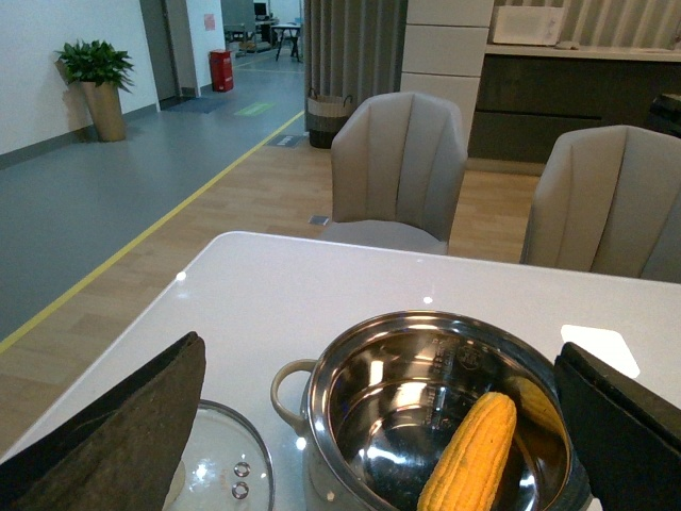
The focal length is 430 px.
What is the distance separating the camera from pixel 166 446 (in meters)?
0.082

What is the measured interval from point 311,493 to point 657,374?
0.503 meters

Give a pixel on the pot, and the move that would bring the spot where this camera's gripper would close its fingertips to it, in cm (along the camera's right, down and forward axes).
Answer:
(351, 367), offset (0.2, 8.3, 31.7)

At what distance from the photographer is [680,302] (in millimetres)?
721

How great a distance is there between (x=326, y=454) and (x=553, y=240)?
0.910 metres

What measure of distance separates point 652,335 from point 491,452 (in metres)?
0.478

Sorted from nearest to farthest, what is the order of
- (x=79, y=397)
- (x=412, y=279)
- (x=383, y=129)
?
(x=79, y=397) < (x=412, y=279) < (x=383, y=129)

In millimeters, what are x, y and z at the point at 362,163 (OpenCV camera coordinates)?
(72, -319, 1378)

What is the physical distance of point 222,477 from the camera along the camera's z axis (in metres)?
0.432

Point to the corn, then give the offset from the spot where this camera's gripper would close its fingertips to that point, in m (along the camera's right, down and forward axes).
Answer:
(470, 452), offset (0.095, 0.130, 0.233)

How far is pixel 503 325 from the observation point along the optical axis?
66.7 centimetres

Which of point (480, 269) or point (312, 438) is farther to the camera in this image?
point (480, 269)

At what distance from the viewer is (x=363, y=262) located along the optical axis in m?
0.824

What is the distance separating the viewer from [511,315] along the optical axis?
0.688m

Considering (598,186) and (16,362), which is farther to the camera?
(16,362)

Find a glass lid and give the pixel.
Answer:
(218, 468)

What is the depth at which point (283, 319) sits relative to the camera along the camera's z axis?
2.195ft

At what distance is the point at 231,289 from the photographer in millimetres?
746

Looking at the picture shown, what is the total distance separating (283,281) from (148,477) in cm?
69.3

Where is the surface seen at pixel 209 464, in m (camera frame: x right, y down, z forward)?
(-0.138, 0.213, 0.444)
